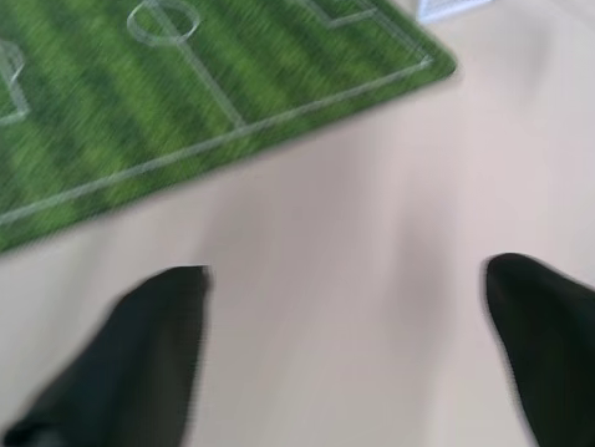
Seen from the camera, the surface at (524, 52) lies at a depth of 0.267 meters.
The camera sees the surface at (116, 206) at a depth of 0.188 meters.
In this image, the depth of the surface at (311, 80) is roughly 0.243 meters.
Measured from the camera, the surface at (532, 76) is 0.257 meters away.
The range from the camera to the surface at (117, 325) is 0.073 meters.
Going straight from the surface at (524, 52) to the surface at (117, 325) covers 0.270 meters.
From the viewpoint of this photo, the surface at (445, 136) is 0.226 meters away.
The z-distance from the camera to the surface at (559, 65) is 0.264 meters.
